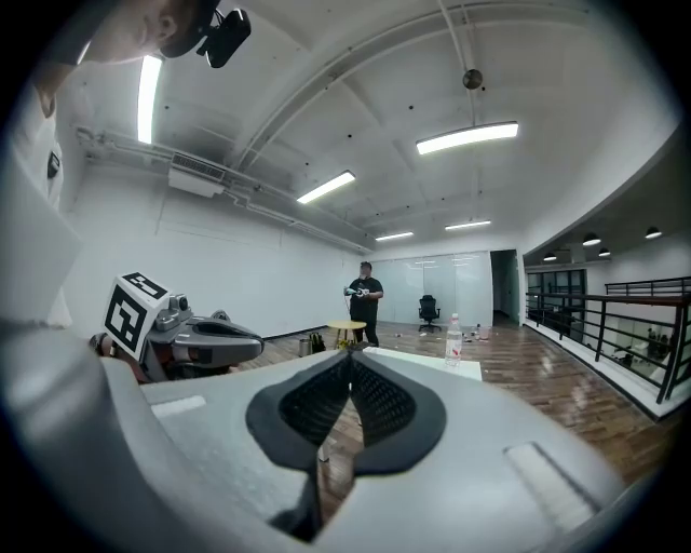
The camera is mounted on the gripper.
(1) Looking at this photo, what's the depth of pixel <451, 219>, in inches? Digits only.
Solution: 191.6
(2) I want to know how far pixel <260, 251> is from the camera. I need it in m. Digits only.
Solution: 3.385
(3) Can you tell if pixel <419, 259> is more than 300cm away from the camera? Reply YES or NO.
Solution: YES
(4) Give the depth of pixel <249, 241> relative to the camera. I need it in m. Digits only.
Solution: 3.191
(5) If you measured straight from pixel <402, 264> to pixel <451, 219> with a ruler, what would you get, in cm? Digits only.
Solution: 232.5
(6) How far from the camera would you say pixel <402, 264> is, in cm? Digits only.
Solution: 582.5
